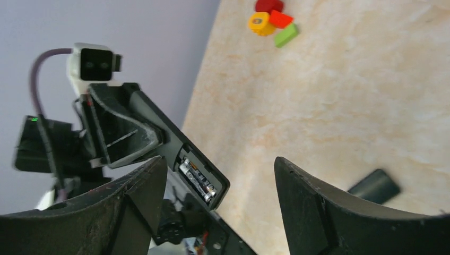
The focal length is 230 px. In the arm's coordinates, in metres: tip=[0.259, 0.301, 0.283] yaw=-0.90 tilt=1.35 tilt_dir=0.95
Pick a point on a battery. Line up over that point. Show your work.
Battery: at (207, 191)
Where the gripper would land: (368, 187)
Offset right in the image ≈ -0.048 m
Offset up in the image ≈ -0.014 m
Image right, in the arm's axes = (cos(yaw), sin(yaw)) = (cos(-0.90), sin(-0.90)) = (0.622, -0.783)
Image up, in the arm's axes = (-sin(yaw), cos(yaw)) = (0.783, 0.622)
Move = offset right × image right + offset up × image up = -0.048 × (0.622, -0.783) + (-0.014) × (0.783, 0.622) = (-0.041, 0.029) m
Target = tip + move = (0.259, 0.301) + (-0.041, 0.029) = (0.218, 0.330) m
Length of the move = √((-0.041)² + 0.029²) = 0.050 m
Lined up before the move (within 0.02 m)? 0.050 ≥ 0.02, so no
